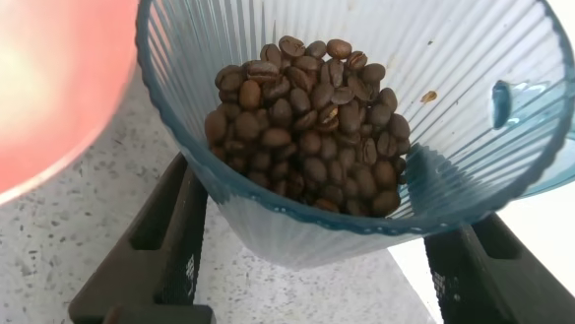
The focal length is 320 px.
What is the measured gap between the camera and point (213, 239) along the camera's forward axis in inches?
9.07

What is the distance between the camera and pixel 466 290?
82 millimetres

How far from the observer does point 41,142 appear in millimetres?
114

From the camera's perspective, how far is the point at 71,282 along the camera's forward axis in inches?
6.48

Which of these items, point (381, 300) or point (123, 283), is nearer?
point (123, 283)

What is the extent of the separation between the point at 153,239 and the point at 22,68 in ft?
0.385

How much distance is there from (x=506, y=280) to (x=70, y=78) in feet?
0.542

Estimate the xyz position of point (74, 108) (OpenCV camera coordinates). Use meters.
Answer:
(-0.082, -0.021, 0.122)

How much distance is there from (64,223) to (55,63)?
3.18 inches

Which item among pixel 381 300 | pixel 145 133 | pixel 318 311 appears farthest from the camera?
pixel 381 300

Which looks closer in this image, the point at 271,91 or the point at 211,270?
the point at 271,91

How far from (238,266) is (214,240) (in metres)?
0.033

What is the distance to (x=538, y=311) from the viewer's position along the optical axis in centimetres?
6.7

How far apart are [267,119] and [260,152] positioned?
0.012 metres

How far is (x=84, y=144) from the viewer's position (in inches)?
4.24

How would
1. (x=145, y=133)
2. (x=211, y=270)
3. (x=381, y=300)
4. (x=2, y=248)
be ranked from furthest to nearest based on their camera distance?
(x=381, y=300), (x=211, y=270), (x=145, y=133), (x=2, y=248)

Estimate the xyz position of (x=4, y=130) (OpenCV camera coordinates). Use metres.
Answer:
(-0.117, -0.013, 0.129)

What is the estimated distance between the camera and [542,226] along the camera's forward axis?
27.4 centimetres

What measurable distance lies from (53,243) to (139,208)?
4.6 centimetres

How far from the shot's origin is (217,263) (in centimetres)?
23.2

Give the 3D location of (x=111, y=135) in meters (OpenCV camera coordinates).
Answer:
(-0.101, -0.015, 0.182)

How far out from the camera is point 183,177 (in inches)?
4.03

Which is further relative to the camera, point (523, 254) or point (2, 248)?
point (2, 248)
